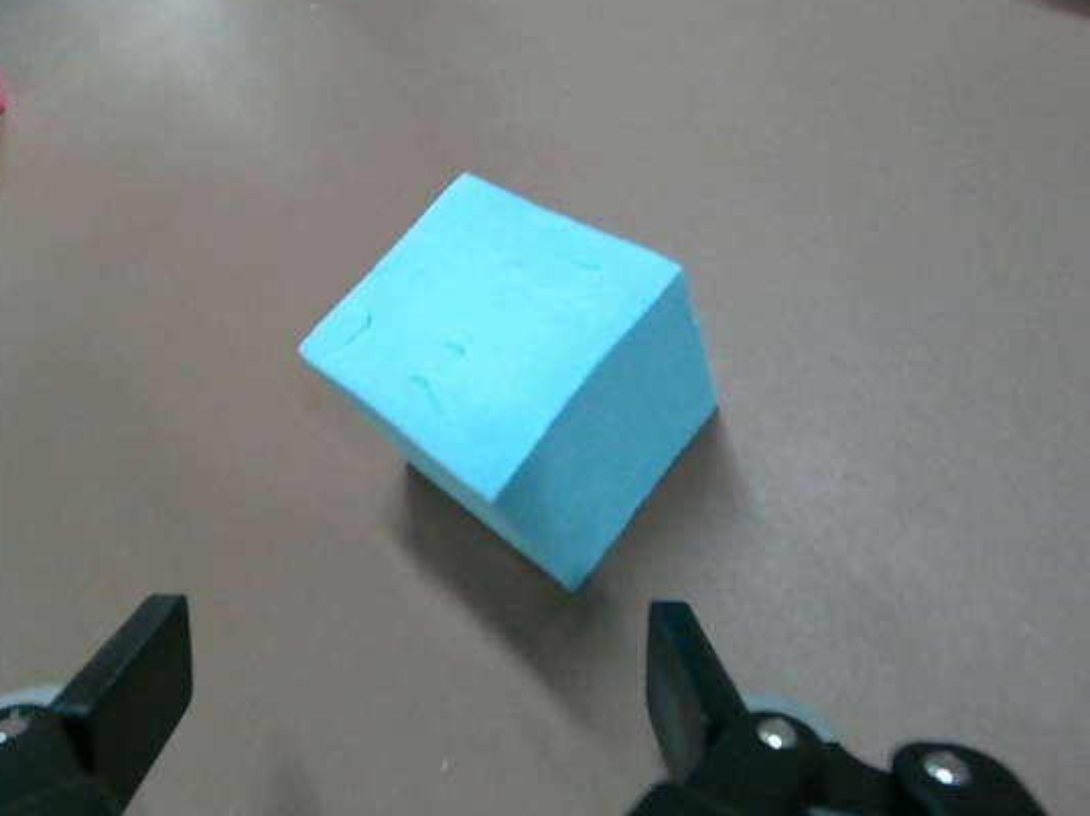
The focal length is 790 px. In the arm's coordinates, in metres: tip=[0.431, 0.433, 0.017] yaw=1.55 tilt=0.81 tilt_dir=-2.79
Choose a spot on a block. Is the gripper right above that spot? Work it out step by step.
Block: pixel (520, 348)
Going straight down, the gripper lands at: (476, 650)
Error right in the picture ≈ 0.033 m
Error up in the picture ≈ 0.039 m
Picture right, in the arm's axes = (cos(yaw), sin(yaw)) = (cos(1.55), sin(1.55)) = (0.021, 1.000)
Picture up, in the arm's axes = (-sin(yaw), cos(yaw)) = (-1.000, 0.021)
Move = error right × picture right + error up × picture up = 0.033 × (0.021, 1.000) + 0.039 × (-1.000, 0.021) = (-0.038, 0.034) m
New position = tip + move = (0.431, 0.433) + (-0.038, 0.034) = (0.393, 0.467) m
Distance to move = √((-0.038)² + 0.034²) = 0.051 m
Lined up (within 0.02 m)? 0.051 ≥ 0.02, so no
